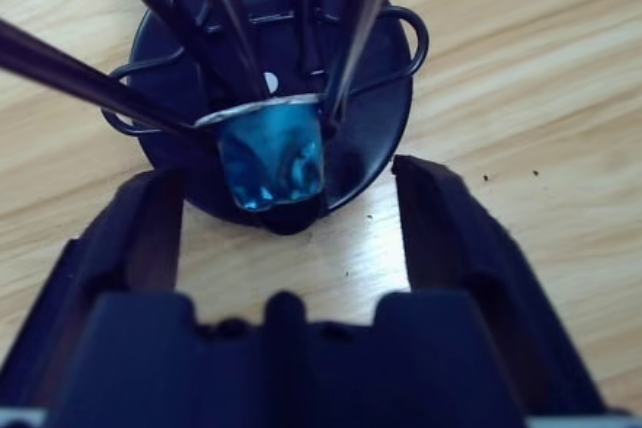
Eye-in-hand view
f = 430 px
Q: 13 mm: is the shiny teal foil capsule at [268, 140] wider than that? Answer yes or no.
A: yes
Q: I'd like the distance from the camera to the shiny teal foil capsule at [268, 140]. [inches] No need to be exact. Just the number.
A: 5
